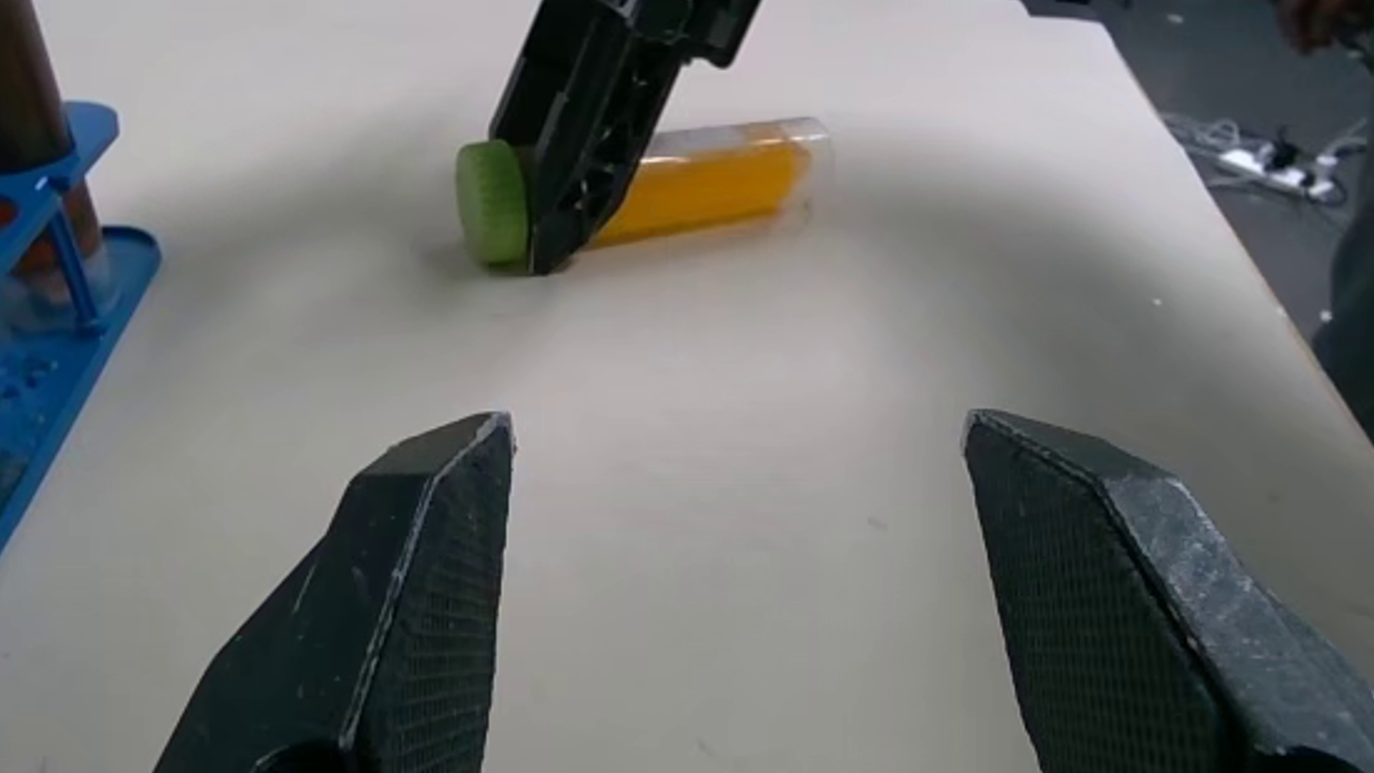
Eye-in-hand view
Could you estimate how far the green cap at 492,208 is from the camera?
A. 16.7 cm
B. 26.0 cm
B.
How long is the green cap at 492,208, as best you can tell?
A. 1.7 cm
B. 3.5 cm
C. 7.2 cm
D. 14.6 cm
B.
